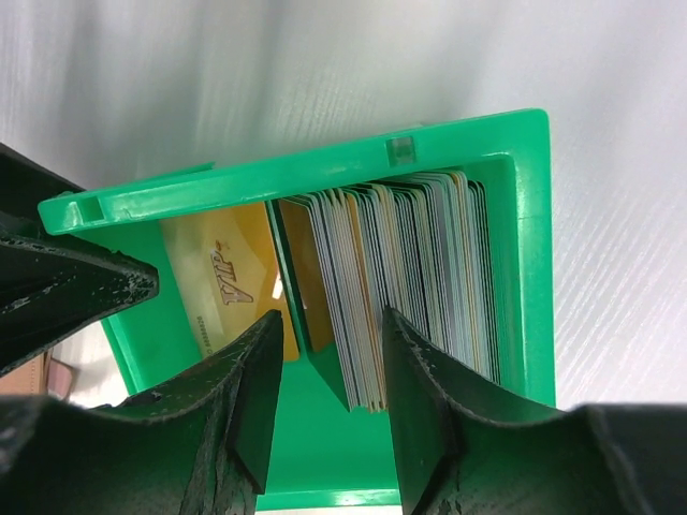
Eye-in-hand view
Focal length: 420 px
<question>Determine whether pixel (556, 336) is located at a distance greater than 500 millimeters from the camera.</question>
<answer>no</answer>
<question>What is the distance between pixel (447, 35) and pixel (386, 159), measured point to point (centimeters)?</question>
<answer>approx. 8.9 centimeters</answer>
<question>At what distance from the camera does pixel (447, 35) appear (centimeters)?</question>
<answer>approx. 16.3 centimeters</answer>
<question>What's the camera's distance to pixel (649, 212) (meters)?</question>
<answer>approx. 0.175 meters</answer>
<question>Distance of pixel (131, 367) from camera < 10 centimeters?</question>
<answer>no</answer>
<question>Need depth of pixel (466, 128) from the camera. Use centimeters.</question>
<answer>approx. 10.3 centimeters</answer>
